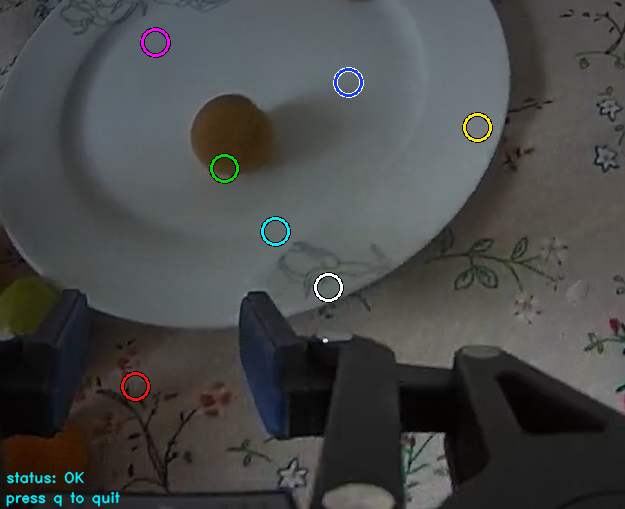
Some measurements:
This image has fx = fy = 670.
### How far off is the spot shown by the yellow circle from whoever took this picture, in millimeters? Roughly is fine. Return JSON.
{"value_mm": 216}

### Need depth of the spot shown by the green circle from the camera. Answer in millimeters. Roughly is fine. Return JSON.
{"value_mm": 226}

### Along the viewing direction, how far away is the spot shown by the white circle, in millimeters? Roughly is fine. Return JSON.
{"value_mm": 198}

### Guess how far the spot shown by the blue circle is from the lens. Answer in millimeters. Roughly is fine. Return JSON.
{"value_mm": 245}

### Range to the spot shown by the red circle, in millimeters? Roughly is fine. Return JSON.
{"value_mm": 207}

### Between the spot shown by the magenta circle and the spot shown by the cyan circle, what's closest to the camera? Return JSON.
{"value": "spot shown by the cyan circle"}

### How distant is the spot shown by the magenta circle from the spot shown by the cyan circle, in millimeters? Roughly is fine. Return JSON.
{"value_mm": 114}

